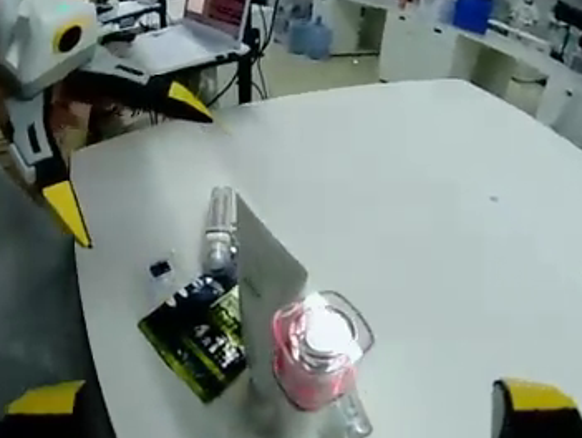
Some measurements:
Where along the depth axis is the spot at (523, 22), counting from the camera (inches)? 152.1 inches.
Is the camera more than 9 inches away from the spot at (87, 322)? Yes.
Find the depth of the spot at (365, 399). Use inches. 10.7 inches.
How far away from the viewer does the spot at (58, 10) sit (inches)? 6.5 inches.
Ranking the spot at (440, 42) and the spot at (465, 257) by distance from the camera, which comes out farther? The spot at (440, 42).
Estimate depth: the spot at (403, 189). Use inches. 19.9 inches.
